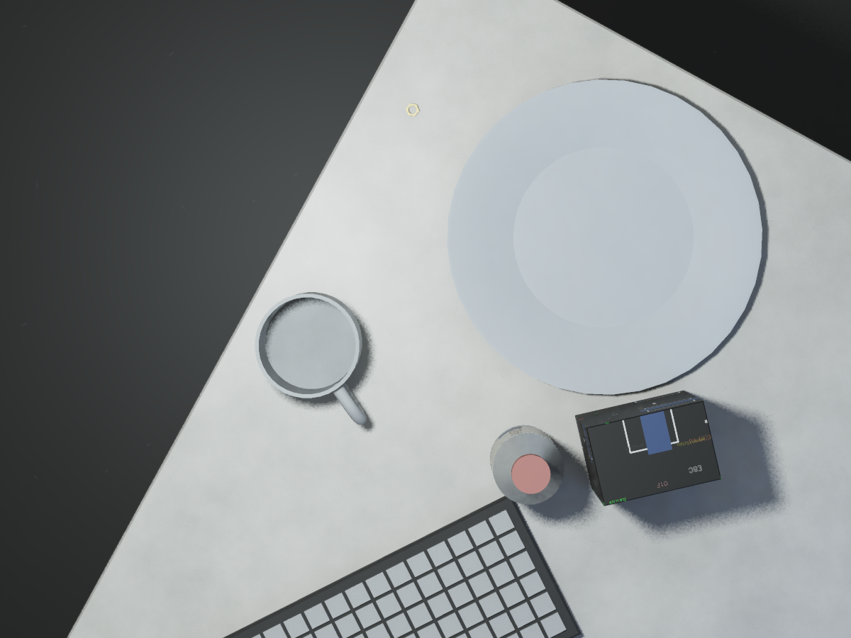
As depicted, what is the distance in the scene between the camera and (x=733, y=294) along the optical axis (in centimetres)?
216.9

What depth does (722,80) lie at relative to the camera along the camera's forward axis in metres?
2.838

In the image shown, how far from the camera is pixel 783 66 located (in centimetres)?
283.7

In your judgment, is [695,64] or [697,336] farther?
[695,64]

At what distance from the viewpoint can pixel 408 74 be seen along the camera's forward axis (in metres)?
2.180

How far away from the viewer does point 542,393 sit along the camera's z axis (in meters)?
2.186

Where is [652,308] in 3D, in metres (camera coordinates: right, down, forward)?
(0.188, -0.009, 2.181)

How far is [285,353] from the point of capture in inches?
85.90

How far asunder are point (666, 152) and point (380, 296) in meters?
0.266

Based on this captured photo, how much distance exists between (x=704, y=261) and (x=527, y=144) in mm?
176

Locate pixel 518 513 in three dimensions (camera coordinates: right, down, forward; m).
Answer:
(0.077, 0.161, 2.175)

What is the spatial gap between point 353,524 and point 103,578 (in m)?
0.213

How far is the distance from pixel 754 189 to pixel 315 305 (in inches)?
14.73

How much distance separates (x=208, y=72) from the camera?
2.838 meters

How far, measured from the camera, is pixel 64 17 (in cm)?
283.7

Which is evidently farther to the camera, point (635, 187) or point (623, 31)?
point (623, 31)
